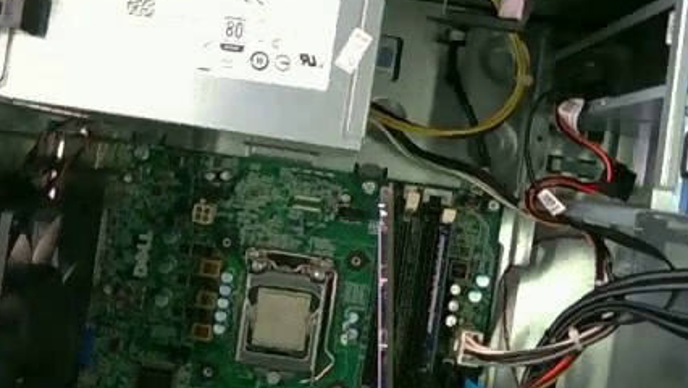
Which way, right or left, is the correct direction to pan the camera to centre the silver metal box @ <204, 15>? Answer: left
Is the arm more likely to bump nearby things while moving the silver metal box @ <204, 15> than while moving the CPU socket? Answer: yes
